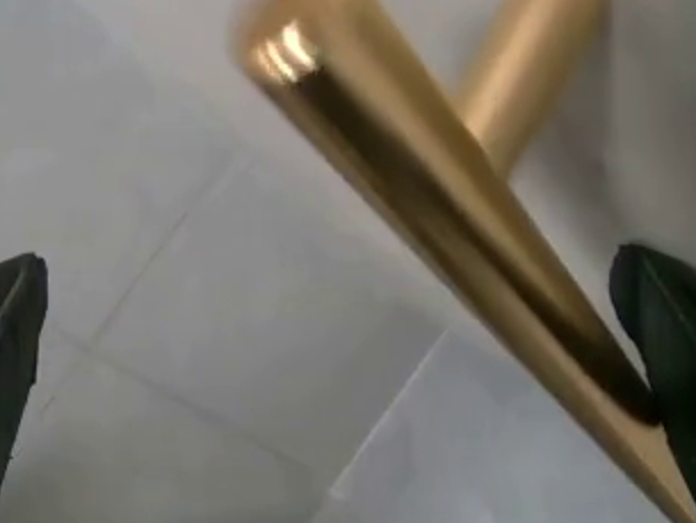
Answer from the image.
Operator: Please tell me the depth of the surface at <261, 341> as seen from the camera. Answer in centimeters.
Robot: around 67.6 centimeters
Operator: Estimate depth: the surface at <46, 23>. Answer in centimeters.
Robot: around 46.5 centimeters
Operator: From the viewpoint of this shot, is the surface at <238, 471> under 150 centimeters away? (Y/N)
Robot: Y
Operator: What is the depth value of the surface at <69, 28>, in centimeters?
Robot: around 47.4 centimeters
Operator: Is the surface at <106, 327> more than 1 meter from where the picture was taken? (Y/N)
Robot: N
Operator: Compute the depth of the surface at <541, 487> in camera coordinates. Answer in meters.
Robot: around 0.748 meters
